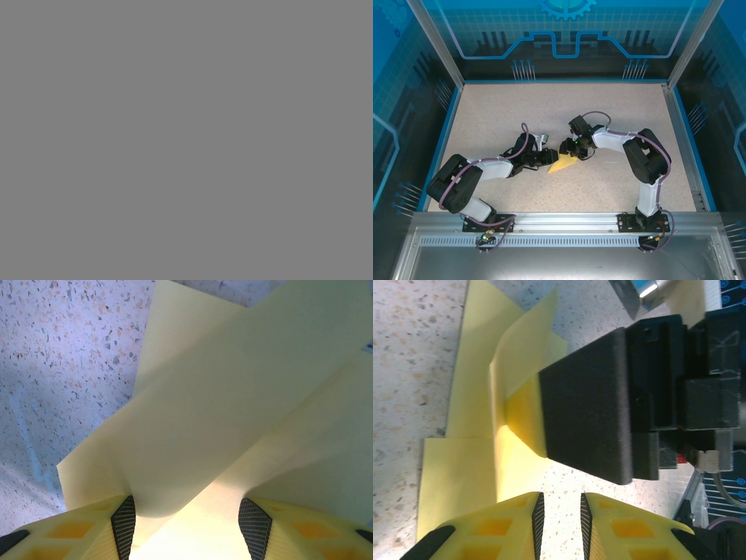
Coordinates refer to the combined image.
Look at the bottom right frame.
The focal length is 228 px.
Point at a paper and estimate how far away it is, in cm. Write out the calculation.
Pixel: (472, 472)
Edges: (419, 489), (495, 489)
Apparent span = 495 - 419 = 76 px
True span ≈ 4.2 cm
Distance from the camera = focal length · true span / apparent span = 228 · 4.2 / 76 = 12.6 cm
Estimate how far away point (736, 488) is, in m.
0.544
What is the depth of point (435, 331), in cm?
11.7
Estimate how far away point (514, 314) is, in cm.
15.9
